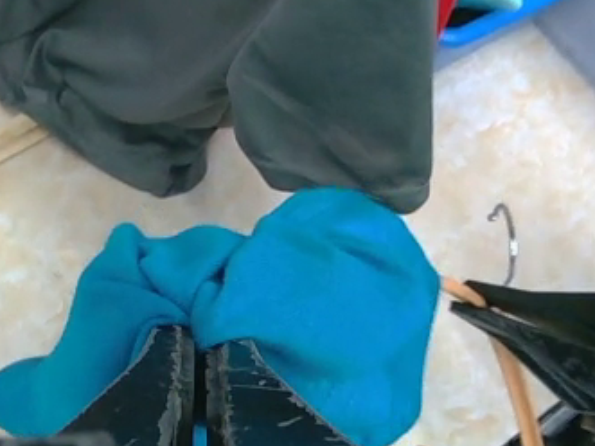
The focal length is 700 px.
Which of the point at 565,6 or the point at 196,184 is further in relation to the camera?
the point at 565,6

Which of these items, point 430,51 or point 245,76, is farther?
point 245,76

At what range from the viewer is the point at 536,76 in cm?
84.3

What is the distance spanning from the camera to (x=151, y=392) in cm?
9.4

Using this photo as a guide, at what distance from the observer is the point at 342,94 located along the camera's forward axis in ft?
1.257

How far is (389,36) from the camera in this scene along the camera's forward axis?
34.1 centimetres

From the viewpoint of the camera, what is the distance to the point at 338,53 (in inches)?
14.26

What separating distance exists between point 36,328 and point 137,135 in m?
0.204

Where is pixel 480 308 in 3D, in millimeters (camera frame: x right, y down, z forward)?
(89, 42, 361)

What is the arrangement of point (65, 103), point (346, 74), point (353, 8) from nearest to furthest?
point (353, 8) → point (346, 74) → point (65, 103)

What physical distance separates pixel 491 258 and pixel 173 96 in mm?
381

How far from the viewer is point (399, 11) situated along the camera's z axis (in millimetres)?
328

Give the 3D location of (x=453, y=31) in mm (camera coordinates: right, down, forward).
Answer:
(142, -176, 672)

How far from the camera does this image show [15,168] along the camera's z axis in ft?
2.119

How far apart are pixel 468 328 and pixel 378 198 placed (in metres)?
0.331

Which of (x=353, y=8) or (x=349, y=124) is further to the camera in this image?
(x=349, y=124)

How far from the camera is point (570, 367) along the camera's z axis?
0.315 meters

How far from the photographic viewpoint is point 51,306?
60.3cm

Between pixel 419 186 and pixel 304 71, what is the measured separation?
90 millimetres

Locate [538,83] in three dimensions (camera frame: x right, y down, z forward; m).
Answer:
(0.270, -0.158, 0.840)

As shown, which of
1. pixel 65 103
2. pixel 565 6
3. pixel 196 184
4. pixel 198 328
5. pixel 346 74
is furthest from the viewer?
pixel 565 6

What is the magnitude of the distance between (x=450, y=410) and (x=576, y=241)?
0.237m

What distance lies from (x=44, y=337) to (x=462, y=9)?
0.509 m
